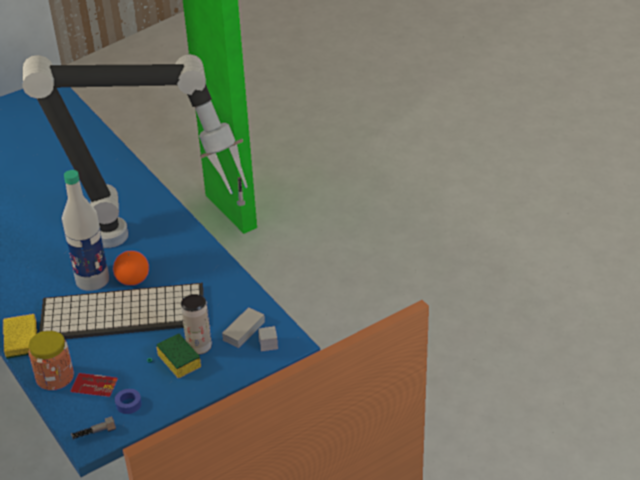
How broad is the jar? (in centimetres)

8

length the jar please
(in centimetres)

12

I'm wondering how far the sponge at pixel (18, 335) is from the jar at pixel (50, 360). (in centimetres)

19

